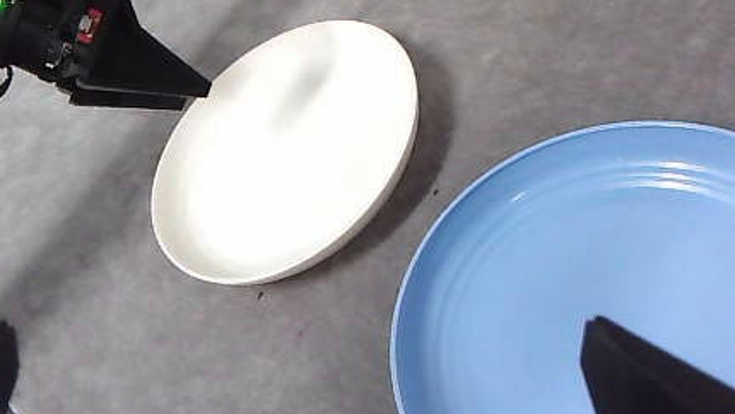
**Question:** Would you say the white plate located at (279, 165) is left or right of the gripper?
**Answer:** Left.

**Question:** how far sideways is the blue plate located at (686, 233) from the tool tip
(Unit: millimetres)
**Answer:** Right by 170 mm.

**Question:** What forward distance along the approach axis separates the fingertips from the blue plate located at (686, 233)? (Unit: millimetres)
**Answer:** Roughly 202 mm.

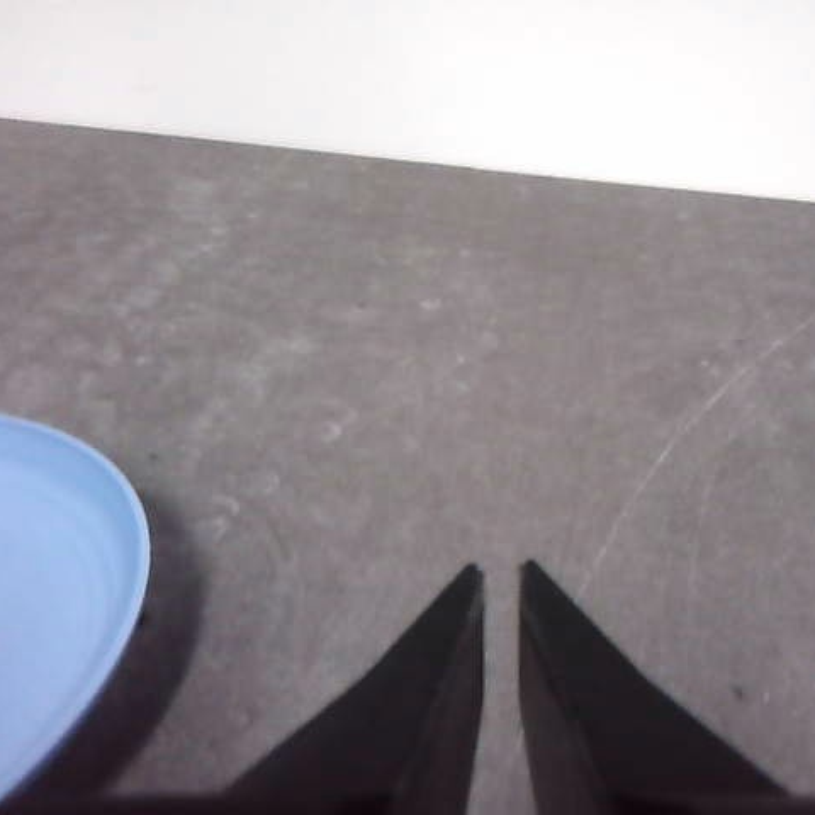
**Question:** Would you say the blue plate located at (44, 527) is left or right of the gripper?
**Answer:** Left.

**Question:** What forward distance along the approach axis separates the fingertips from the blue plate? (Unit: millimetres)
**Answer:** Roughly 134 mm.

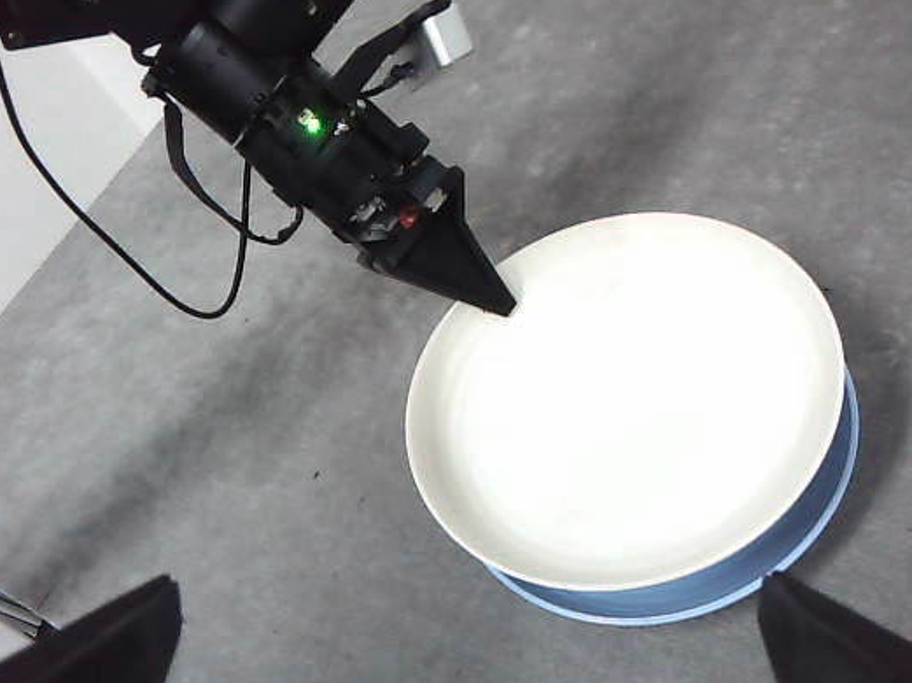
**Question:** Would you say the white plate located at (608, 436) is left or right of the gripper?
**Answer:** Right.

**Question:** What forward distance along the approach axis separates the fingertips from the white plate located at (608, 436)? (Unit: millimetres)
**Answer:** Roughly 257 mm.

